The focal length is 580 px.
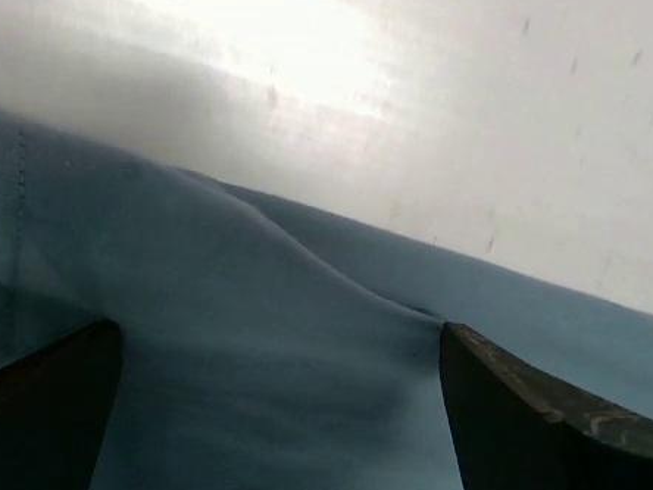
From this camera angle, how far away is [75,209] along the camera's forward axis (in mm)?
136

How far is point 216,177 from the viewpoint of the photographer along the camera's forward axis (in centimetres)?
14.6

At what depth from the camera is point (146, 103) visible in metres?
0.138

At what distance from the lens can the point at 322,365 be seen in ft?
0.521

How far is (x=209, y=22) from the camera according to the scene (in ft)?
0.451

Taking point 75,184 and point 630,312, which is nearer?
point 75,184

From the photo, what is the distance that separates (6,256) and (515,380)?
0.379 feet

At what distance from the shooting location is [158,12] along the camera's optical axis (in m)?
0.134

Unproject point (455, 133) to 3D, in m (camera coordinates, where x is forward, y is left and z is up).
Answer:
(0.161, -0.035, 0.030)

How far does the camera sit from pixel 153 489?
156 millimetres

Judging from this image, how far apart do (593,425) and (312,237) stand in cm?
8.9

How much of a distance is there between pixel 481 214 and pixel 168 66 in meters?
0.094

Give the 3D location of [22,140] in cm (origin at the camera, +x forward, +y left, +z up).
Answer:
(13.0, 7.0, 2.4)

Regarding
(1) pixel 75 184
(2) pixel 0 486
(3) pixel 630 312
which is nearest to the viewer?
(2) pixel 0 486

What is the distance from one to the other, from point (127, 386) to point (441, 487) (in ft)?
0.333

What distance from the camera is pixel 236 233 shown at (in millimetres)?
146

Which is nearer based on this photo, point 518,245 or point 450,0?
point 450,0

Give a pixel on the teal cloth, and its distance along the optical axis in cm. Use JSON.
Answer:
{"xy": [203, 295], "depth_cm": 14.7}
